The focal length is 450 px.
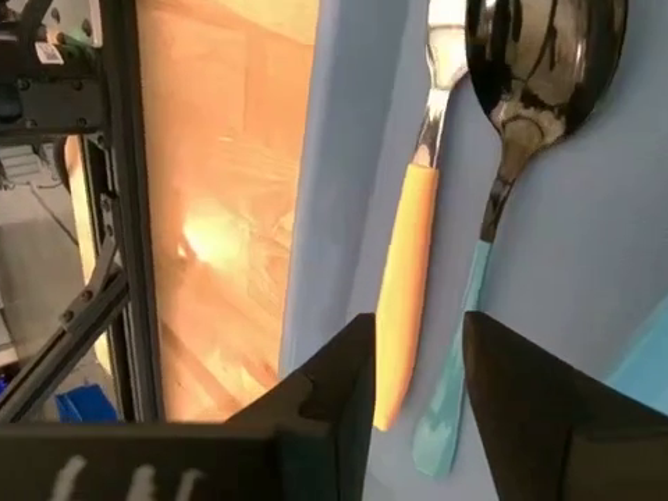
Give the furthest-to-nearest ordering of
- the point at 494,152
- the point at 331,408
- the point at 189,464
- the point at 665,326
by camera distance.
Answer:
the point at 494,152, the point at 665,326, the point at 331,408, the point at 189,464

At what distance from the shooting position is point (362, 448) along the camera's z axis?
81 millimetres

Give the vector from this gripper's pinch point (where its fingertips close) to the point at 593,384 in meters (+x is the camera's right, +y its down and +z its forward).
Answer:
(0.019, 0.001, -0.042)

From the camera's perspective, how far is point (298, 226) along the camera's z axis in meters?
0.18

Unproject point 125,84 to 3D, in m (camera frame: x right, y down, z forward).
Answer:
(-0.133, -0.107, 0.301)

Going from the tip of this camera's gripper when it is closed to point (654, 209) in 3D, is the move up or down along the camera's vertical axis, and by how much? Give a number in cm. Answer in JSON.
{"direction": "up", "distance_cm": 2.9}

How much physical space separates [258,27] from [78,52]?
147 mm

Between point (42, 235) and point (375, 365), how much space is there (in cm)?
459.9

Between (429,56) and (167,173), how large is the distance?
22.3cm

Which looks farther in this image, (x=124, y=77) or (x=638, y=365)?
(x=124, y=77)

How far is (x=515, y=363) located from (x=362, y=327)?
32 millimetres

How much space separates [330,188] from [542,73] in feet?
0.28

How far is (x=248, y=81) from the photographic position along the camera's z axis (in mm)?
222

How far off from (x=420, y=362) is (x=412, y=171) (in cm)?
7.7

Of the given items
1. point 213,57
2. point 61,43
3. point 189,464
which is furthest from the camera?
point 61,43

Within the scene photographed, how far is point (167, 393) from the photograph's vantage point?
1.410ft

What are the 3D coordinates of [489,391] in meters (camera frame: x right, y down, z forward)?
(0.030, 0.027, 0.083)

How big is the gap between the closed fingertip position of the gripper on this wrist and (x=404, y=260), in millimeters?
56

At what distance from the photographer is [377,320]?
0.18 meters

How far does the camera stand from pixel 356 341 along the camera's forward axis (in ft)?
0.28

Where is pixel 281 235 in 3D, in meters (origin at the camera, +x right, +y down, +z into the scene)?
(-0.026, -0.007, 0.233)

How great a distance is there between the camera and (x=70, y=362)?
36.2cm

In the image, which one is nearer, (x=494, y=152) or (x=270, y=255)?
(x=494, y=152)

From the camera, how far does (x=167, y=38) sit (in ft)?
0.88

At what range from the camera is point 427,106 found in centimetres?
14.7

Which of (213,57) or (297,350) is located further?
(213,57)

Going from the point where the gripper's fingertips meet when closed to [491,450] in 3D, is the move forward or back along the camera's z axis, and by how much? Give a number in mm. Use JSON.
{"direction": "back", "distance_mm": 25}
